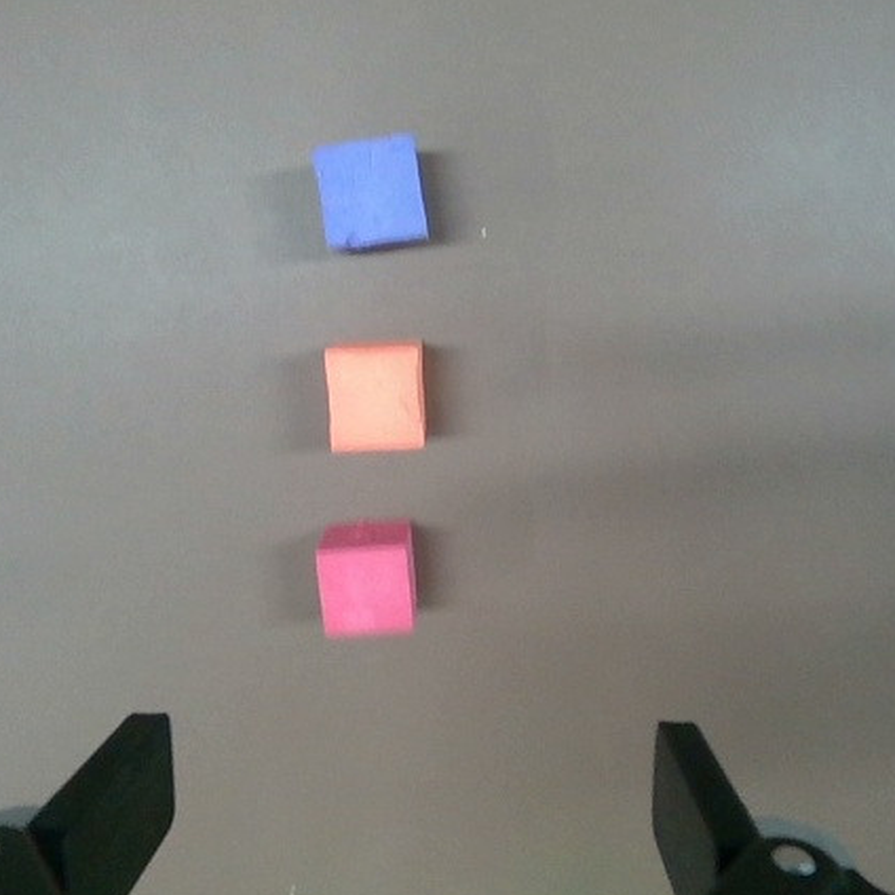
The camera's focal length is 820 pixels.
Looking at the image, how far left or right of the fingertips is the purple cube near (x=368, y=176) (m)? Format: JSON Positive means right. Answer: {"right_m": -0.049}
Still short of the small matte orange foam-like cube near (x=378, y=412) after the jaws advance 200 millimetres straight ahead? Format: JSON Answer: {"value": true}
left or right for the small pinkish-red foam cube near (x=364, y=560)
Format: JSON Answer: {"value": "left"}
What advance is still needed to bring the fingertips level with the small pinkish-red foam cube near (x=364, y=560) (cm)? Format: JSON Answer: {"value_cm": 36.9}
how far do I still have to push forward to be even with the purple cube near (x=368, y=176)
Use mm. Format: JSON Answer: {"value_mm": 340}
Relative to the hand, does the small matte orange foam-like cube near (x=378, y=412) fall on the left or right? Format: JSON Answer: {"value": "left"}
